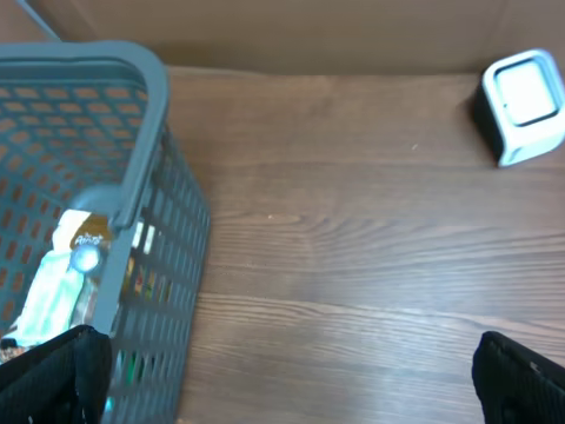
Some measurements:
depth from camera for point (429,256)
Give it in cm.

50.5

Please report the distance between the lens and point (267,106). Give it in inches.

24.7

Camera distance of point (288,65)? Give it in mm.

660

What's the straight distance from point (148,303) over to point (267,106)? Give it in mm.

395

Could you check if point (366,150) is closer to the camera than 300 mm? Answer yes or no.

no

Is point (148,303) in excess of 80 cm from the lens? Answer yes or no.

no

